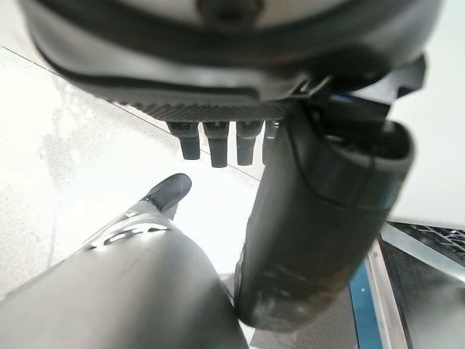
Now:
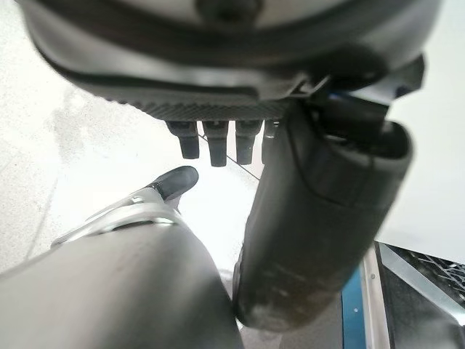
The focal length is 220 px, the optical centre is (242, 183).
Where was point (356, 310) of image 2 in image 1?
[363, 289]
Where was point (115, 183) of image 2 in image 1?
[109, 202]
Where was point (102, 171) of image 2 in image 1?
[94, 192]
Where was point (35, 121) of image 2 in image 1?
[19, 152]
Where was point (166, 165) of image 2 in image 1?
[157, 176]
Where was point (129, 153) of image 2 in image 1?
[118, 170]
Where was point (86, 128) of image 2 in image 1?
[71, 152]
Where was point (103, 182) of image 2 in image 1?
[97, 203]
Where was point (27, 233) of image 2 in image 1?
[30, 264]
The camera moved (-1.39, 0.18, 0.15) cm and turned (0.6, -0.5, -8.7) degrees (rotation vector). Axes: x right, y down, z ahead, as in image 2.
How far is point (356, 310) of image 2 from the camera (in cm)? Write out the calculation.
Same point in image 1: (363, 289)
Lens distortion: small
With the camera's turn undone = (363, 289) rotated by (-0.6, 0.5, 8.7) degrees = (348, 310)
Shift in x = 348 − 356 = -8 px, too small to triangulate
Estimated depth ≈ 45.0 cm
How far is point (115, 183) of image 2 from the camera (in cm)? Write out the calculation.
Same point in image 1: (109, 202)
Lens distortion: small
With the camera's turn undone = (109, 202) rotated by (-0.6, 0.5, 8.7) degrees = (110, 184)
Shift in x = 110 − 115 = -5 px, too small to triangulate
Estimated depth ≈ 57.4 cm
